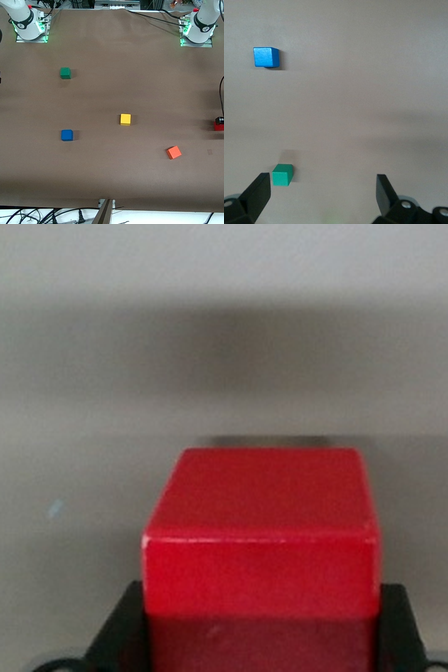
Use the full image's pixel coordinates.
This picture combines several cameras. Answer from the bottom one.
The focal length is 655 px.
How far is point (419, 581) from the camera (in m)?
0.210
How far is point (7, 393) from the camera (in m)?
0.193
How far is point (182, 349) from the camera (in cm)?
19.2
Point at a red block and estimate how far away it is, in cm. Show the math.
Position in the image: (260, 543)
Edge pixels: (144, 587), (379, 587)
Size in pixels = 379 − 144 = 235 px
Physical size ≈ 4.9 cm
Distance from the camera = focal length × physical size ÷ size in pixels = 655 × 4.9 ÷ 235 = 13.7 cm
